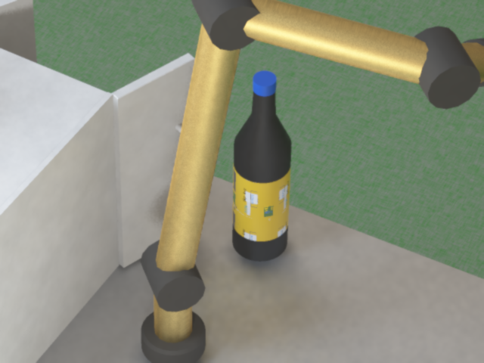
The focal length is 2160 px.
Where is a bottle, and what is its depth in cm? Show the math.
Location: (262, 178)
Edge pixels: (234, 165), (290, 167)
Size in the image = sqrt((290 - 234)^2 + (167 - 165)^2) = 56 px
Real size ≈ 7.5 cm
Distance = focal length * real size / size in the image = 2160 * 7.5 / 56 = 289.3 cm
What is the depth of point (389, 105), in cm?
426.1
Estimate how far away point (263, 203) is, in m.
2.87
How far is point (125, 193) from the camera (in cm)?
283.6
